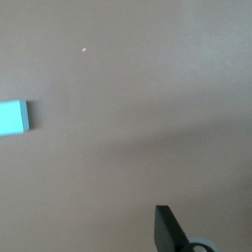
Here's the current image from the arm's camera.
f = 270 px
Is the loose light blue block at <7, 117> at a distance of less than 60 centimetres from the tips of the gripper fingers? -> Yep
